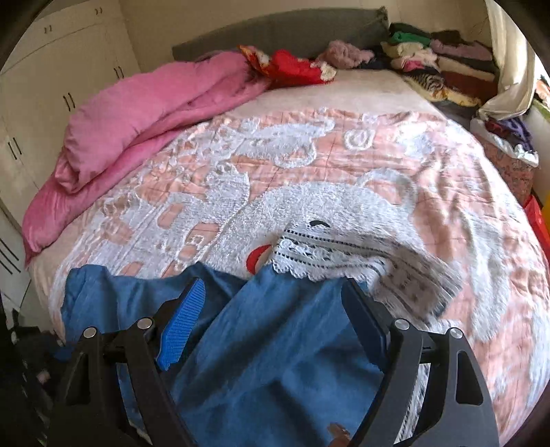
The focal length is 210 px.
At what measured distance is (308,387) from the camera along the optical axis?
0.13 m

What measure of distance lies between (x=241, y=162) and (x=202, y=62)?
0.66 meters

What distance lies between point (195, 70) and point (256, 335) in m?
0.85

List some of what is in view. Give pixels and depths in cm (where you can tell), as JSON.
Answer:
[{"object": "pink duvet", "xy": [155, 113], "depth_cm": 48.2}, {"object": "pink-and-white bedspread", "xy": [344, 155], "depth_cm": 34.0}, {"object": "white lace cloth", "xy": [344, 254]}, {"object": "red garment", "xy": [292, 69], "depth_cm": 74.0}, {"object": "pants", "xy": [275, 361], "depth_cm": 14.9}]

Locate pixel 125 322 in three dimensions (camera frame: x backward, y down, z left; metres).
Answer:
(-0.179, 0.109, 0.167)

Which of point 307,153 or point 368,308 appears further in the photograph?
point 307,153

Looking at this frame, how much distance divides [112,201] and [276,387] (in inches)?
19.38

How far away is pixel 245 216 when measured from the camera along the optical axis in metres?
0.28

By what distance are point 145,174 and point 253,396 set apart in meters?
0.52

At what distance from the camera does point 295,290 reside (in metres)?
0.18

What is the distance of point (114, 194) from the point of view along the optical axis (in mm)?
435

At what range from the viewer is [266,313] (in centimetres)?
16.8

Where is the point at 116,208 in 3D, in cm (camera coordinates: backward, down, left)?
(-38.8, -4.3, 36.1)

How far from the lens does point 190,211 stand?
0.32m

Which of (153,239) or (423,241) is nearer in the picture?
(423,241)

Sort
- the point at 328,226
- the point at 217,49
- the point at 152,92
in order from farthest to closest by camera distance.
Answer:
1. the point at 217,49
2. the point at 152,92
3. the point at 328,226

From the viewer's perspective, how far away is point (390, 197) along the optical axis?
0.26 metres

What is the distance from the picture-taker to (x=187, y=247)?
0.884ft
